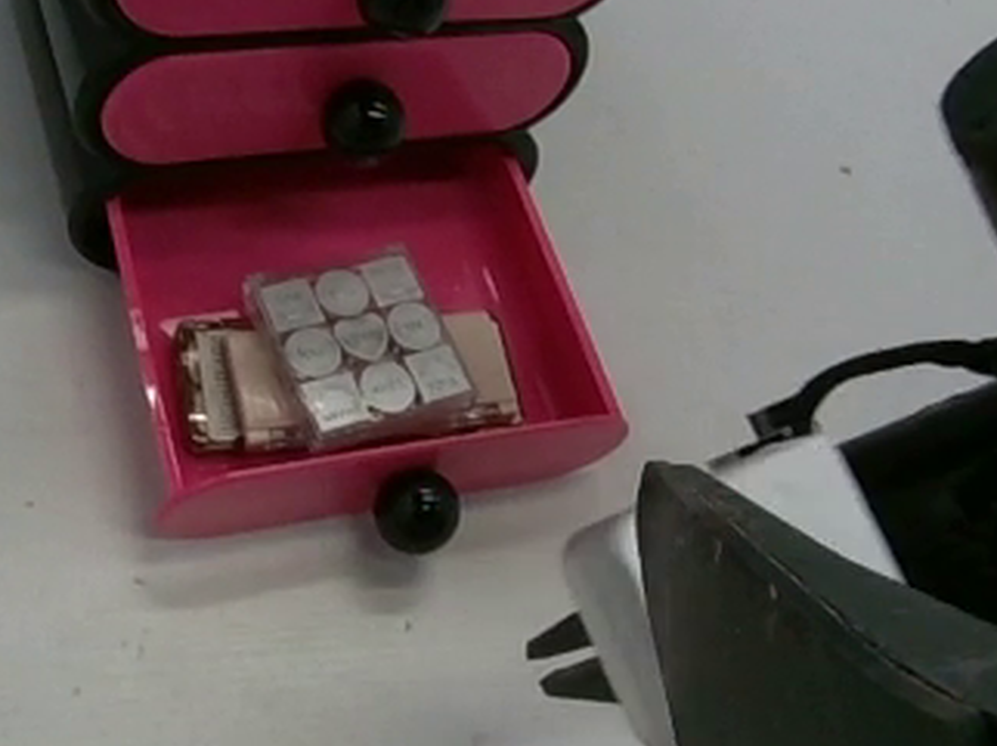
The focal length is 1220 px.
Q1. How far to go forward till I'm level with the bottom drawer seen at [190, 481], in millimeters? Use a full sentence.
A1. The gripper's remaining advance to be level with the bottom drawer seen at [190, 481] is 151 millimeters.

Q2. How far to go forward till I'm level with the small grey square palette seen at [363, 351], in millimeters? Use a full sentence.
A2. The gripper's remaining advance to be level with the small grey square palette seen at [363, 351] is 194 millimeters.

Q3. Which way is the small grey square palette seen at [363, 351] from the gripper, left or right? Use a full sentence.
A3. Relative to the gripper, the small grey square palette seen at [363, 351] is on the right.

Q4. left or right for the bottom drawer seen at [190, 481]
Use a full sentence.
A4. The side of the gripper that the bottom drawer seen at [190, 481] is on is the left.

